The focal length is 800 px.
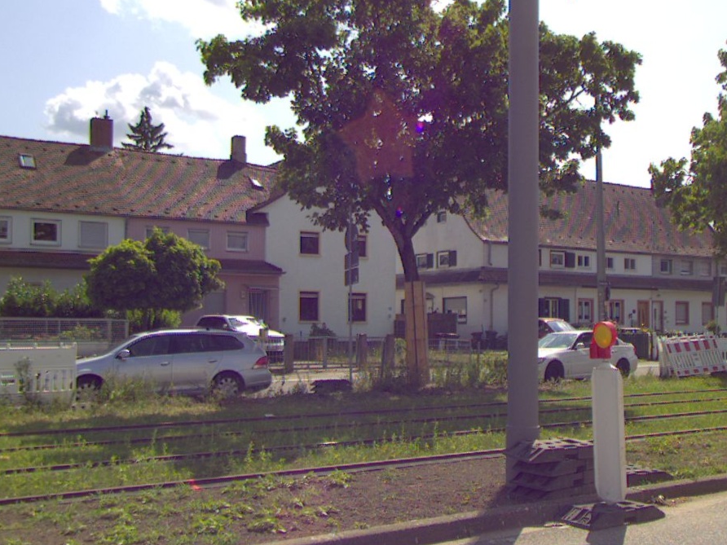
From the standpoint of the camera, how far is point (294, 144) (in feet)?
62.4

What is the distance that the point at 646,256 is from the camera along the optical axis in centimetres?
4845

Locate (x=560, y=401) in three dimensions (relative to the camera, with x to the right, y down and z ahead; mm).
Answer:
(3630, 2284, 14685)

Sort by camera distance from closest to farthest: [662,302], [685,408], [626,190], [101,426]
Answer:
[101,426], [685,408], [662,302], [626,190]

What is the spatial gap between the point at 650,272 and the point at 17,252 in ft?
117

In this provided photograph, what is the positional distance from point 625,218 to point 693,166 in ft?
87.1

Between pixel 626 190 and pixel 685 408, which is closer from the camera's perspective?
pixel 685 408

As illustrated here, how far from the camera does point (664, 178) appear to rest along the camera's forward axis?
1114 inches

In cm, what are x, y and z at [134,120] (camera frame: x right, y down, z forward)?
(-2162, -1374, 7639)

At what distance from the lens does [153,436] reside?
10.1m

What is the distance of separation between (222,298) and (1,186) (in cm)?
952

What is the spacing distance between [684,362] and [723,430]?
1116 cm

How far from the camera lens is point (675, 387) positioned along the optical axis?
17212 millimetres

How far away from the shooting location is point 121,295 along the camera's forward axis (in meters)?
23.3

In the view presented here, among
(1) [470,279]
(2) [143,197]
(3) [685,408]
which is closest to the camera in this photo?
(3) [685,408]

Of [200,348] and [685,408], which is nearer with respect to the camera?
[685,408]

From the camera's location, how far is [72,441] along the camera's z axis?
9.69 meters

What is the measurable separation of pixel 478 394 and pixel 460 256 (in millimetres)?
27762

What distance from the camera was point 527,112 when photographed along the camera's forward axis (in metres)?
7.21

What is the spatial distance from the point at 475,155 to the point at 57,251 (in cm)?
2023

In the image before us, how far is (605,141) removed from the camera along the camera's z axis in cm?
1842

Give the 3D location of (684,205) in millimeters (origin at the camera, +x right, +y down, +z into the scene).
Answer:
(11925, -2379, 29725)

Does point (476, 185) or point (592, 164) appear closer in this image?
point (476, 185)
